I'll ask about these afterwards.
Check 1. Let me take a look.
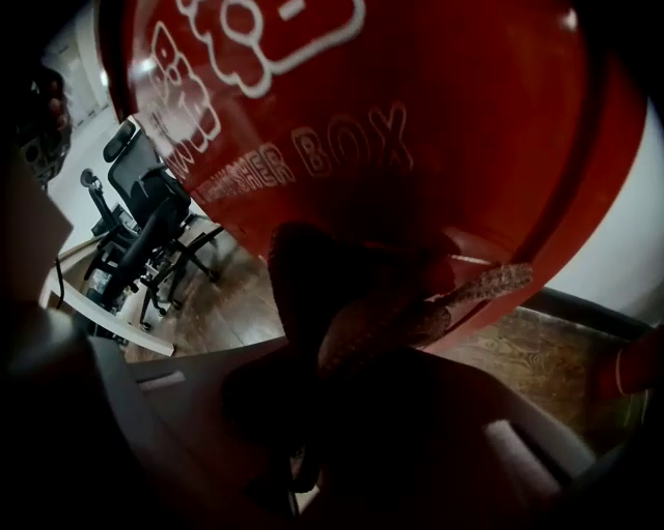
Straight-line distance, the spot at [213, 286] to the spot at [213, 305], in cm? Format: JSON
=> {"answer_cm": 11.7}
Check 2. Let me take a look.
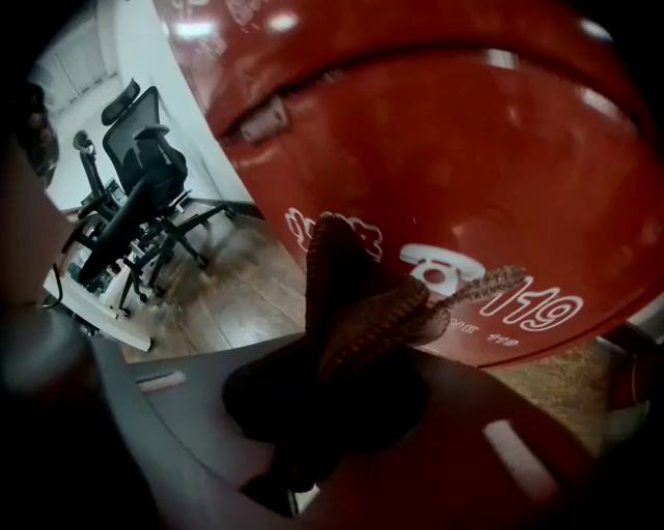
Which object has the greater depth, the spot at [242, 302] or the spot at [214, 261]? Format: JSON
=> {"answer": "spot at [214, 261]"}
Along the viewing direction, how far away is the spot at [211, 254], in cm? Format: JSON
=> {"answer_cm": 59.9}
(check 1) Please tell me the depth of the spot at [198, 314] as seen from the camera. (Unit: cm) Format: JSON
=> {"answer_cm": 57.7}
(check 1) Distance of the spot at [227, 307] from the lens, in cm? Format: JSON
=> {"answer_cm": 54.4}
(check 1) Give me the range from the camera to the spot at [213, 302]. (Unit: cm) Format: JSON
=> {"answer_cm": 59.0}
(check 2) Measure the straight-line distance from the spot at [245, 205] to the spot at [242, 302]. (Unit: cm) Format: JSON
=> {"answer_cm": 48.6}
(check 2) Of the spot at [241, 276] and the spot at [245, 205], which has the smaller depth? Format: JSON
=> {"answer": "spot at [241, 276]"}
